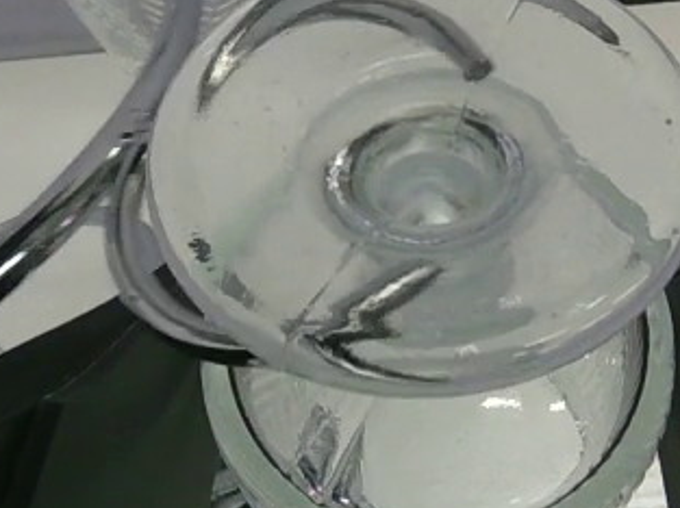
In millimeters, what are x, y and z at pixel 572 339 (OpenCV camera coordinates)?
(21, 8, 77)

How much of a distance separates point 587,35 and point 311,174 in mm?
34

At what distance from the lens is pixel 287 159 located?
90 mm

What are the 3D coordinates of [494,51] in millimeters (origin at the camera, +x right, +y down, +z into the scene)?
(17, -23, 92)

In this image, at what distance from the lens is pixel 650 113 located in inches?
3.34

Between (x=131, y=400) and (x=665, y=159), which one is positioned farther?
(x=131, y=400)

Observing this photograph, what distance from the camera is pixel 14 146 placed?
1.446 ft

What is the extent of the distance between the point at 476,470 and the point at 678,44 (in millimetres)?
360

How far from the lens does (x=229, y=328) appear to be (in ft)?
0.273

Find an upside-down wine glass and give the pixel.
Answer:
(431, 176)

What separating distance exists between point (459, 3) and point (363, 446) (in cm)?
5.4

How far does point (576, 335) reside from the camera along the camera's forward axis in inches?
3.01

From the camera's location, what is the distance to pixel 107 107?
44.5 centimetres

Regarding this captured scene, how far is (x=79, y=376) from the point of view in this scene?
0.093 metres

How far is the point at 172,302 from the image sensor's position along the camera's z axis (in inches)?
3.79

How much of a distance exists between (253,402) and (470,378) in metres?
0.042

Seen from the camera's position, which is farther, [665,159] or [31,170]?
[31,170]
